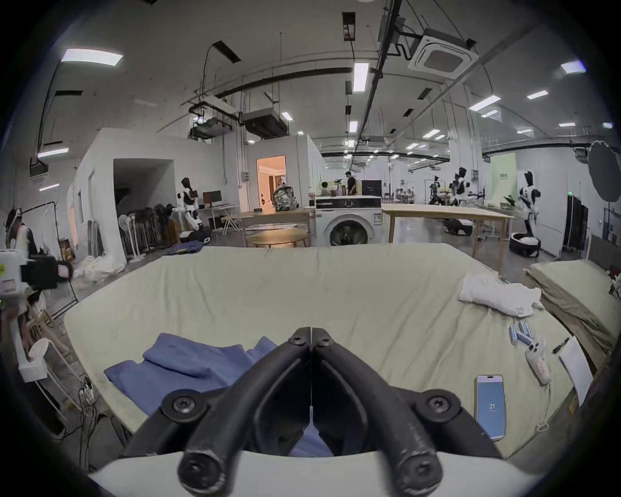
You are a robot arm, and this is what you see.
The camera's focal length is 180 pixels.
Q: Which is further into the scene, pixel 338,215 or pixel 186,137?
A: pixel 186,137
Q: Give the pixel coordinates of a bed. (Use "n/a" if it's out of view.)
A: 302,285
